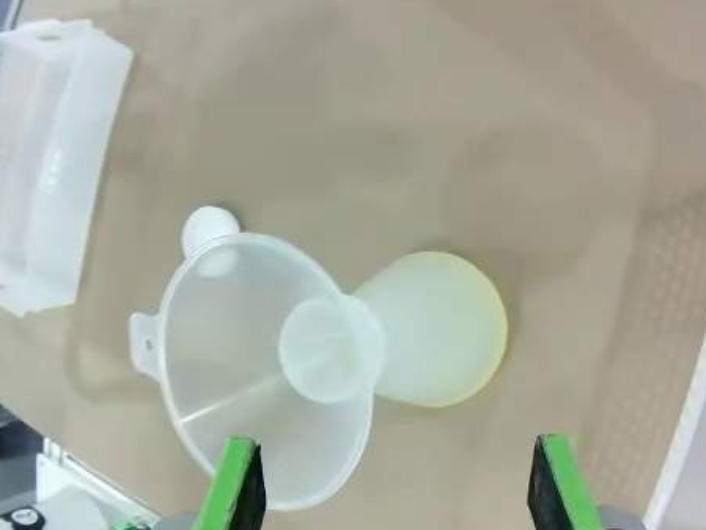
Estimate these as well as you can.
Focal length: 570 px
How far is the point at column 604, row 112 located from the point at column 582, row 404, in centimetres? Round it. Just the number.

20

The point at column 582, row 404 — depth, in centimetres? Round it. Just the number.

35

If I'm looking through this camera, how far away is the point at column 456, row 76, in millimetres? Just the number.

394

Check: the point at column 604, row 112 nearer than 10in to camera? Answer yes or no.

No.

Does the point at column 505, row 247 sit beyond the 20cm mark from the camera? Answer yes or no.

Yes.

